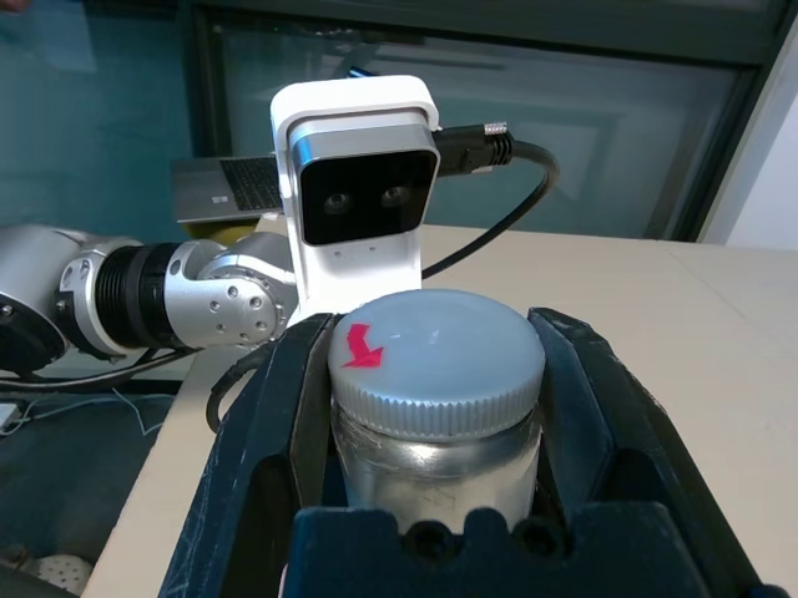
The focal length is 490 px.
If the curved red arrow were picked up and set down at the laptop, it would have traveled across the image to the left.
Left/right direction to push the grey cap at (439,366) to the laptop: left.
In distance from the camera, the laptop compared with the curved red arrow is farther.
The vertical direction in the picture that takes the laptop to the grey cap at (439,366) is down.
